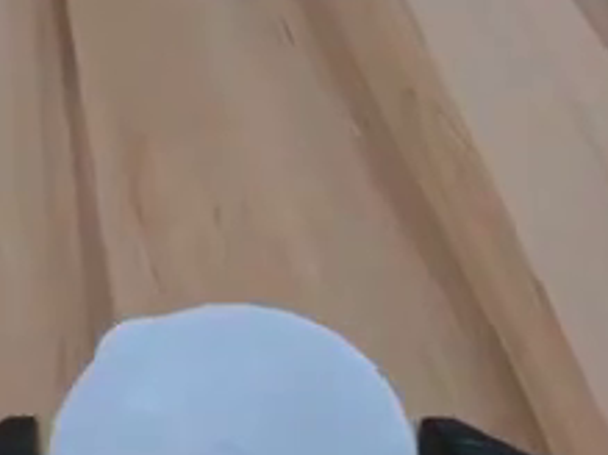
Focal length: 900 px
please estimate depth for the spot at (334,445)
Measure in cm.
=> Close to 9.1cm.
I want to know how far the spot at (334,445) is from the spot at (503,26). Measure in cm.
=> My estimate is 18.9cm.
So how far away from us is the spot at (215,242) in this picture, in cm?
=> 21.0cm, roughly.
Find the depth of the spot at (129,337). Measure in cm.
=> It's roughly 9.8cm from the lens.
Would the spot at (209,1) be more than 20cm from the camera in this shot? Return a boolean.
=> True
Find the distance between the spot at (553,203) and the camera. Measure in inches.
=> Roughly 8.7in from the viewpoint.
